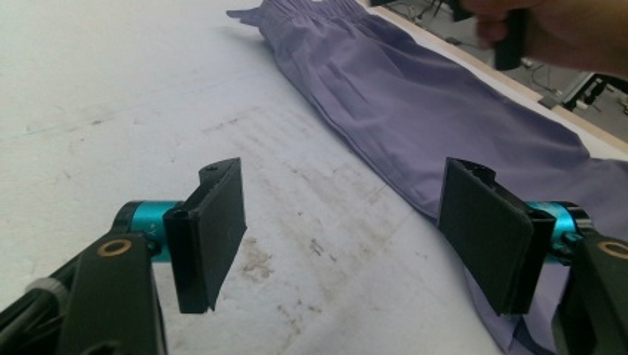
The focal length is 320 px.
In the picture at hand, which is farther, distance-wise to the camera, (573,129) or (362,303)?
(573,129)

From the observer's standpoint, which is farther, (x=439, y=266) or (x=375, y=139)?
(x=375, y=139)

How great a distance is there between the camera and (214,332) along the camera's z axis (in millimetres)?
120

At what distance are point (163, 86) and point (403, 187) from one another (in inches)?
6.76

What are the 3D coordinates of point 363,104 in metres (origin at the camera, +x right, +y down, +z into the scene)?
(0.038, -0.056, 0.245)

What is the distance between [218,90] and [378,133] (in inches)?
4.61

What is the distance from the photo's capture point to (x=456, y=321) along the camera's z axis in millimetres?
151

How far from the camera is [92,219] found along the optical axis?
13.7 cm

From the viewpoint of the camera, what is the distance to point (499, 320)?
15.6 centimetres

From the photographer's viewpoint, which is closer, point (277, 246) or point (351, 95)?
point (277, 246)

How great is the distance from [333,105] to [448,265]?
0.136 meters

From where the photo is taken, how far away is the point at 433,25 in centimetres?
267.8

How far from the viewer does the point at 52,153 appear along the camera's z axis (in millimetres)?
155

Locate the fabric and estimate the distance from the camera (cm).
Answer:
[413, 111], 26.7 cm

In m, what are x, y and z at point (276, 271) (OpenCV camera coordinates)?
(-0.017, 0.042, 0.144)

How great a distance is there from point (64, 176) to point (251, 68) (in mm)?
157

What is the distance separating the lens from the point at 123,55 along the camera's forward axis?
227 millimetres

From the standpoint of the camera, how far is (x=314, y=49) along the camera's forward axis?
26.4 cm
